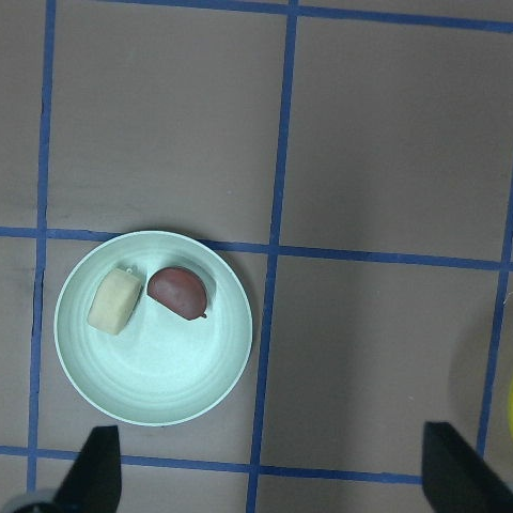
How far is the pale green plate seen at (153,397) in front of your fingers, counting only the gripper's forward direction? 35.4 cm
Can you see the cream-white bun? Yes
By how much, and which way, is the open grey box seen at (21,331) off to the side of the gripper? No open grey box visible
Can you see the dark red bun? Yes
